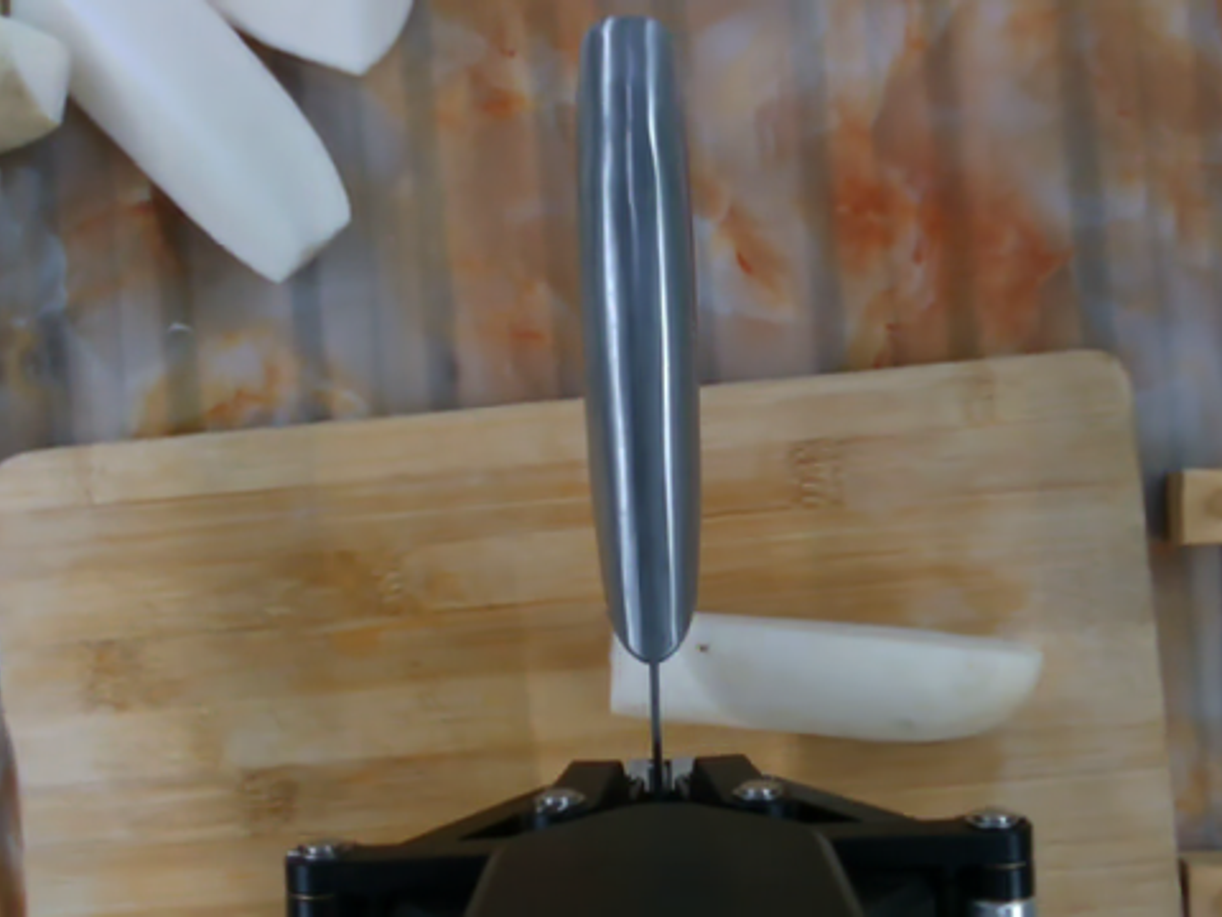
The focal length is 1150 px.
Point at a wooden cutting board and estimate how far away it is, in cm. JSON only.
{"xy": [306, 632], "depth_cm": 33.9}
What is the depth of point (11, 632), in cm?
34.3
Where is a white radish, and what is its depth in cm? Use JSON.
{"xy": [765, 673], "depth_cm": 32.2}
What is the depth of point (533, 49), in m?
0.36
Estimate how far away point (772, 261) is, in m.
0.35
